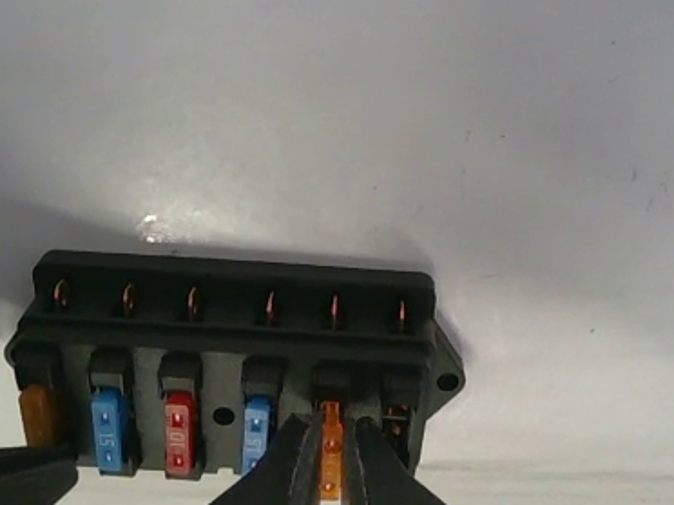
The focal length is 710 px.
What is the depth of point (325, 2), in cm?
14.1
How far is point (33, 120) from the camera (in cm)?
15.6
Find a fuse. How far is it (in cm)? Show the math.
Position in the image: (111, 411)
Endpoints: (108, 387), (115, 474)
Size in pixels = √((115 - 108)² + (474 - 387)²) = 87 px
Actual size ≈ 2.0 cm
Depth = focal length × actual size / size in pixels = 710 × 2.0 / 87 = 16.3 cm
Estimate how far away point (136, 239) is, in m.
0.17
